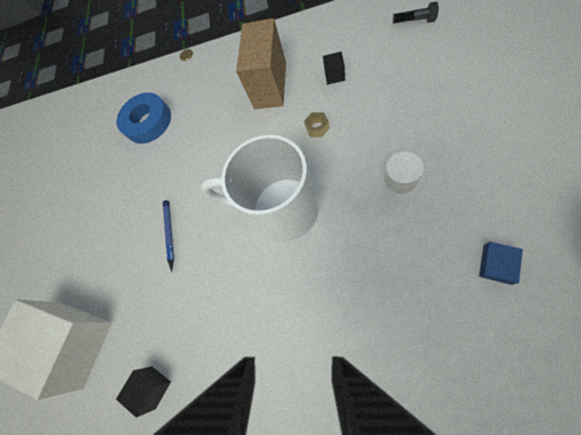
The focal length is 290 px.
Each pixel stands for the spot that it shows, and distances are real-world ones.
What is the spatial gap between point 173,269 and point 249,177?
0.456 ft

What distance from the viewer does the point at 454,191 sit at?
11.61 inches

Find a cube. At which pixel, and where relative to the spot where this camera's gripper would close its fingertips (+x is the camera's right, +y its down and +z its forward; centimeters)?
[142, 391], offset (-13.6, 9.8, 15.1)

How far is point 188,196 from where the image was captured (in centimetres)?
36.1

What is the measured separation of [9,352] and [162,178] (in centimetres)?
23.2

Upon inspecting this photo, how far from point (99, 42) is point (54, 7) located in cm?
57.0

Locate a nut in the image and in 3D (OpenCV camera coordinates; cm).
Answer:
(316, 120), at (3.1, -11.8, 35.2)

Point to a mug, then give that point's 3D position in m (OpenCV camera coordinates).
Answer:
(267, 187), at (-0.027, -0.035, 0.337)

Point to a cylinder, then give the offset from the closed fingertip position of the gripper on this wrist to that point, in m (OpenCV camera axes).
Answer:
(403,172), offset (0.110, -0.104, 0.171)

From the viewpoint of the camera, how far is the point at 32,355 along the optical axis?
10.90 inches

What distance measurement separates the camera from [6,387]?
32.6 centimetres

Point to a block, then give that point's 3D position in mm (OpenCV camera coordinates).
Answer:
(501,263), at (182, 40, 252)

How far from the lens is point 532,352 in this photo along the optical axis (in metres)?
0.239

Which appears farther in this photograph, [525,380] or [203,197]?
[203,197]

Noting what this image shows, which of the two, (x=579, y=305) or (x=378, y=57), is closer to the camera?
(x=579, y=305)

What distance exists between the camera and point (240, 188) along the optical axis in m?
0.287

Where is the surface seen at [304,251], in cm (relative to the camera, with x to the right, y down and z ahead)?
(1.5, 3.6, 30.7)

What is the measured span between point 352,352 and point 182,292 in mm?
188

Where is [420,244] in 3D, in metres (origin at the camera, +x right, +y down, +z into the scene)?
(0.127, 0.026, 0.285)

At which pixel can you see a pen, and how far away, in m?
(168, 234), 0.340 m

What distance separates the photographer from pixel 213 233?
33.6cm

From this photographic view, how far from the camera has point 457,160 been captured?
0.999 ft

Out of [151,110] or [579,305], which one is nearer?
[579,305]
